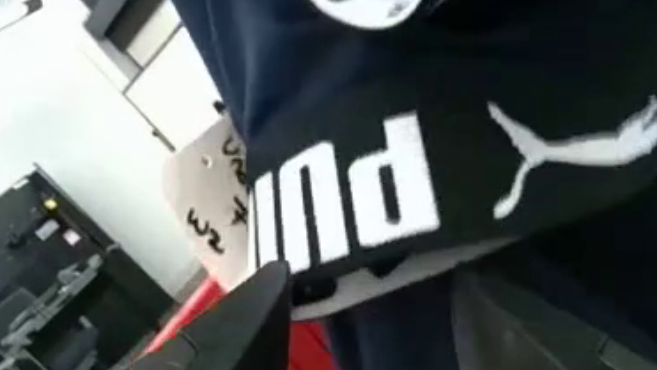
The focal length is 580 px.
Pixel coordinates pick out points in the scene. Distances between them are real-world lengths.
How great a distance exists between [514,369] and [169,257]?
14.183 feet

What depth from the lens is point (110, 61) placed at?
3.962 m

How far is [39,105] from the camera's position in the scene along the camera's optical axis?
3810 mm

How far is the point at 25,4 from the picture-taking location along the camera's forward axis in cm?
340.3

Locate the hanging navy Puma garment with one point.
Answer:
(480, 174)

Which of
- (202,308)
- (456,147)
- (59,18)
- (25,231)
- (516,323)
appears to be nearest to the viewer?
(516,323)

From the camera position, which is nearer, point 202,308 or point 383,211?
point 383,211

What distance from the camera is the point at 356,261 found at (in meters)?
0.104

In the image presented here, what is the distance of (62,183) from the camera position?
393.2cm

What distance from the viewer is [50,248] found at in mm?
2463

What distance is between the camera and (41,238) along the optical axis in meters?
2.432

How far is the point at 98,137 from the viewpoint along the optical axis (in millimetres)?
3973

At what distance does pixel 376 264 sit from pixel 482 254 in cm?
1.9

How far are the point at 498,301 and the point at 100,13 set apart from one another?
4.129 meters

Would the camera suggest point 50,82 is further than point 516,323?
Yes

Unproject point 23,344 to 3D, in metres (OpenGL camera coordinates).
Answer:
(-1.312, -0.686, -2.392)

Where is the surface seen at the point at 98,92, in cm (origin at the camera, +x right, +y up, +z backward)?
(-160.1, 63.7, -392.4)

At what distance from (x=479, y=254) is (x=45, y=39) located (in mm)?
4257
